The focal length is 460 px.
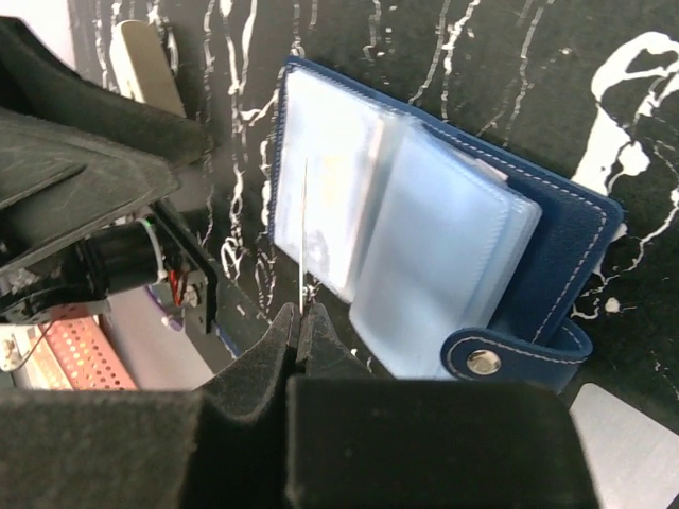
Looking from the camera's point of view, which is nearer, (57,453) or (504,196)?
(57,453)

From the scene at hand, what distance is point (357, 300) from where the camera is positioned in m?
0.211

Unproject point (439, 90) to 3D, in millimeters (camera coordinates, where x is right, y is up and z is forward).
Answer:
(36, 59, 167)

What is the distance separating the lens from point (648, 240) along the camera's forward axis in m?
0.128

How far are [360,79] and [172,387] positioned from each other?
19.11 inches

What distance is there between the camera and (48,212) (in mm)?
178

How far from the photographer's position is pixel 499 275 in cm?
14.3

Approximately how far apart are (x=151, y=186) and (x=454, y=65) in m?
0.121

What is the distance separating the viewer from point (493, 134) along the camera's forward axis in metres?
0.156

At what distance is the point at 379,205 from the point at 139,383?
644 mm

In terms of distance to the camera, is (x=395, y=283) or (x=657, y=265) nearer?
(x=657, y=265)

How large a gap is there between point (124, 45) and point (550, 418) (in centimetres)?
36.8

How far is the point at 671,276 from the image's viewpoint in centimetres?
12.6

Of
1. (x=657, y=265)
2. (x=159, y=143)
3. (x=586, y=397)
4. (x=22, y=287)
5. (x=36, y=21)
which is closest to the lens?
(x=657, y=265)

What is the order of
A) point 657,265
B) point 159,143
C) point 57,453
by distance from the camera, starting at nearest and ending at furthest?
point 57,453, point 657,265, point 159,143

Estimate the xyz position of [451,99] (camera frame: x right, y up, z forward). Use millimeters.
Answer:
(40, 55, 164)

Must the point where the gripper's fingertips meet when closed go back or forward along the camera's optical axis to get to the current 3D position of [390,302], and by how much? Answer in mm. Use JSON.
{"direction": "forward", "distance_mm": 38}

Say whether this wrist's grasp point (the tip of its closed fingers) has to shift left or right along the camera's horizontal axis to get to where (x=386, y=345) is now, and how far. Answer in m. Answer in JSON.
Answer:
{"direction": "right", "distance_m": 0.032}

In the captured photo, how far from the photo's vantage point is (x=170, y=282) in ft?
1.418

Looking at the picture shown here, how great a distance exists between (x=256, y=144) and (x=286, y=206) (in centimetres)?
5.4

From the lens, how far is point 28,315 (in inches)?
13.43

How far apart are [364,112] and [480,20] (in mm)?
53

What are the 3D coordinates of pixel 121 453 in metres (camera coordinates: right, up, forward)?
(-0.014, -0.013, 0.030)

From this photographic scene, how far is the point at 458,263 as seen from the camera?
0.500 feet

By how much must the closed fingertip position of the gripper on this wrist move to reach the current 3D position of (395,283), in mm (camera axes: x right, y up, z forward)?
(34, 8, 34)

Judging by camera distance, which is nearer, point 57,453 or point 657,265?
point 57,453

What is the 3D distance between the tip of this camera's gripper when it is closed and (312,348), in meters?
0.049
